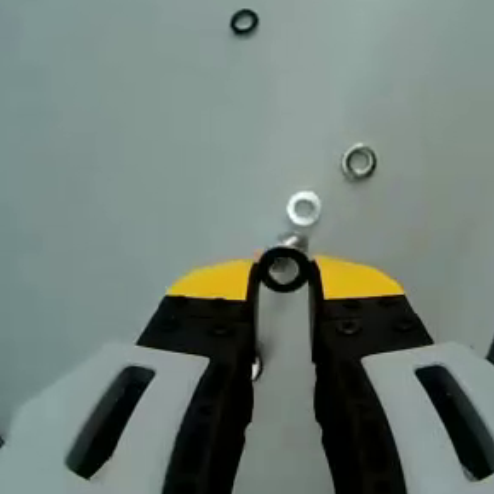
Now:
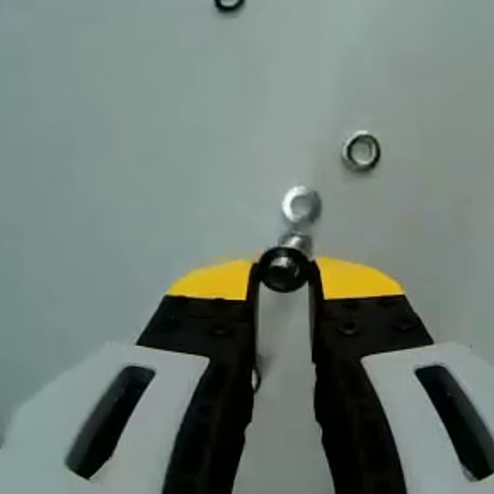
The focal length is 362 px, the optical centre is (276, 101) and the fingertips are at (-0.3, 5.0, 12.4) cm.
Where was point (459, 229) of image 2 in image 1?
[448, 237]
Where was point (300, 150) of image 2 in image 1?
[303, 161]
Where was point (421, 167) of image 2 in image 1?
[416, 180]
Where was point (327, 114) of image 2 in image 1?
[329, 128]
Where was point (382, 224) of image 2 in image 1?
[377, 229]
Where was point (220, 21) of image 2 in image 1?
[234, 41]
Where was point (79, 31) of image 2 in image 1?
[100, 44]
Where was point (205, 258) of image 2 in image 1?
[207, 258]
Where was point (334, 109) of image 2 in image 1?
[336, 124]
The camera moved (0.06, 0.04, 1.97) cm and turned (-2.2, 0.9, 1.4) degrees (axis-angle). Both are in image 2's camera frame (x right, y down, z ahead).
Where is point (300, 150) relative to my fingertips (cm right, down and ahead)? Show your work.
Same point in image 1: (303, 161)
Lens distortion: small
Corrected for the turn = (303, 161) rotated by (2.2, -0.9, -1.4) degrees = (298, 146)
Shift in y = 146 - 150 = -4 px, too small to triangulate
Depth by eye: about 18.2 cm
Right of the camera = (x - centre x) * depth / focal length = (300 - 276) * 18.2 / 362 = 1.2 cm
Down from the camera = (y - centre y) * depth / focal length = (150 - 101) * 18.2 / 362 = 2.5 cm
From the fingertips = (right, down, depth) - fingertips = (1.2, 2.5, 18.2) - (-0.3, 5.0, 12.4) = (1.5, -2.5, 5.8) cm
If I closed now, would that point be between the fingertips? no
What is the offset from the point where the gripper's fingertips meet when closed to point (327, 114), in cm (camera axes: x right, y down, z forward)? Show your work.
Same point in image 1: (329, 128)
Lens distortion: small
Corrected for the turn = (329, 128) rotated by (2.2, -0.9, -1.4) degrees = (324, 113)
Shift in x = 324 - 327 = -3 px, too small to triangulate
Depth by eye: about 18.4 cm
Right of the camera = (x - centre x) * depth / focal length = (327 - 276) * 18.4 / 362 = 2.6 cm
Down from the camera = (y - centre y) * depth / focal length = (114 - 101) * 18.4 / 362 = 0.7 cm
From the fingertips = (right, down, depth) - fingertips = (2.6, 0.7, 18.4) - (-0.3, 5.0, 12.4) = (2.9, -4.3, 6.0) cm
If I closed now, would that point be between the fingertips? no
